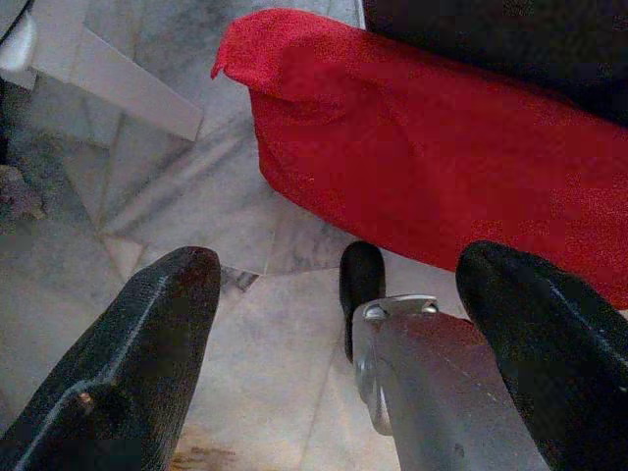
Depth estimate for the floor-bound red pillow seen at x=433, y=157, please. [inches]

13.0 inches from the camera.

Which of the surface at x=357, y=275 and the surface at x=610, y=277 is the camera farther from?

the surface at x=357, y=275

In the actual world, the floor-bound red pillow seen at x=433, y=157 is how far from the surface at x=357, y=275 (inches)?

The distance is about 11.5 inches.

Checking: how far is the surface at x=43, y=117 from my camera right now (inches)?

Maybe 26.0 inches.

